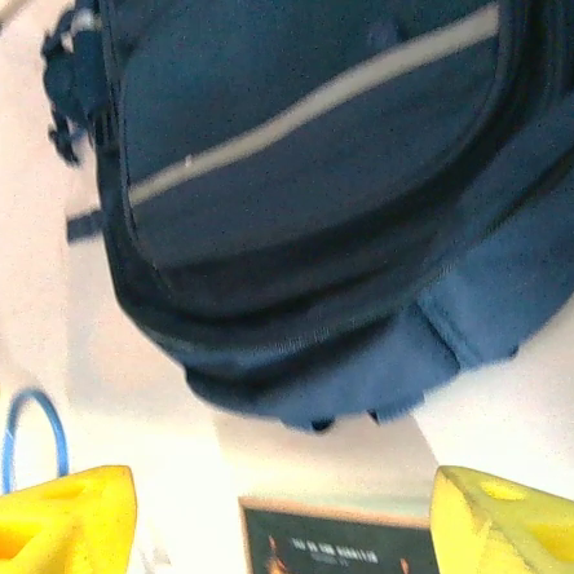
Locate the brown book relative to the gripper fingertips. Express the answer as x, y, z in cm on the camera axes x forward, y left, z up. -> [17.9, -3.2, -10.7]
